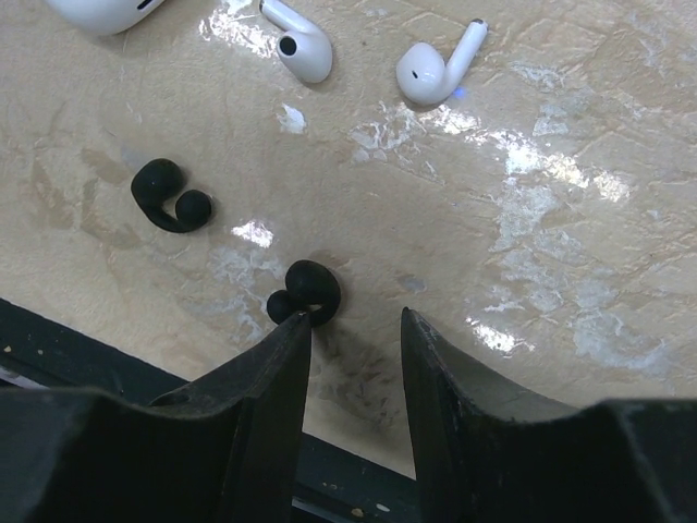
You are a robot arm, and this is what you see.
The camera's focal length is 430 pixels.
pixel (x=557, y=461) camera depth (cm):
4.0
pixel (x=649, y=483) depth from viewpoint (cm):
3.0
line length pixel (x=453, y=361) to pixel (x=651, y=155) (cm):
10.0
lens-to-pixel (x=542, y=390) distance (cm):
15.3
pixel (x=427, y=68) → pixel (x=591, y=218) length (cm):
7.3
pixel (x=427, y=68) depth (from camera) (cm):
12.6
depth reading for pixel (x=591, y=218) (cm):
14.1
